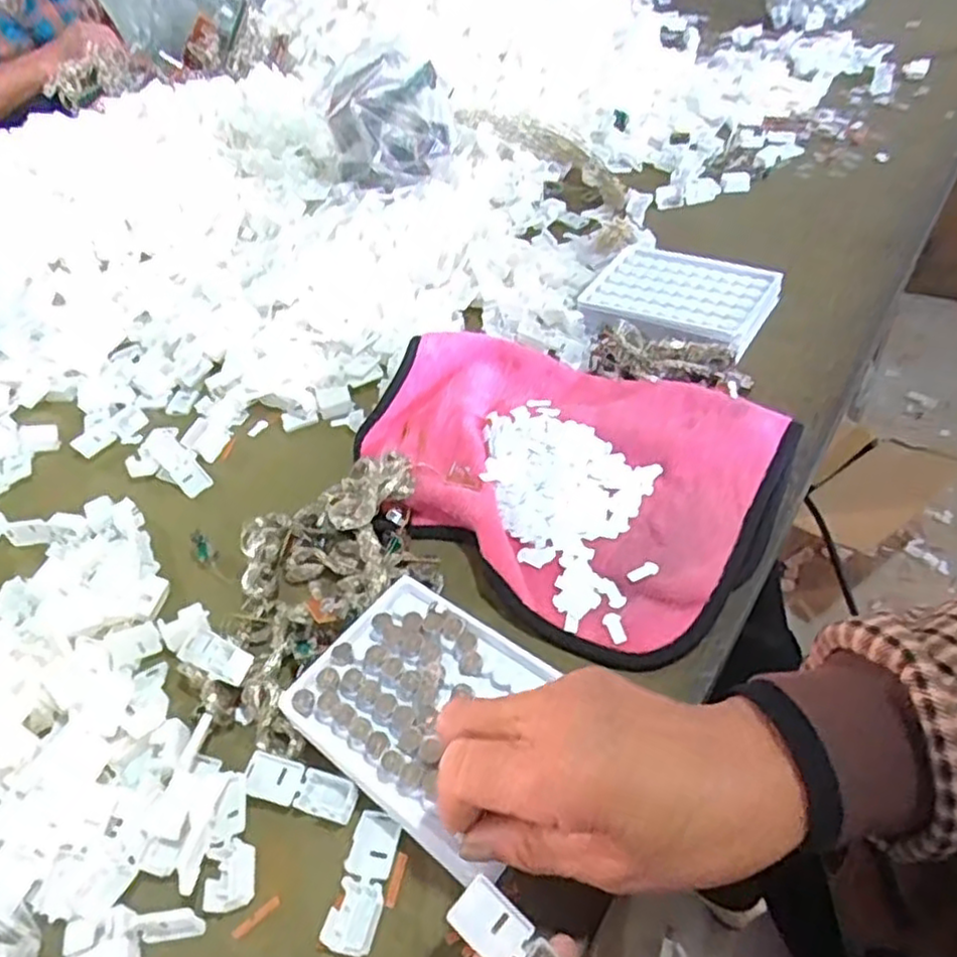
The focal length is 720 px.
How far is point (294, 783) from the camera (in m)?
0.340
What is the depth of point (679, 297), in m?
0.547
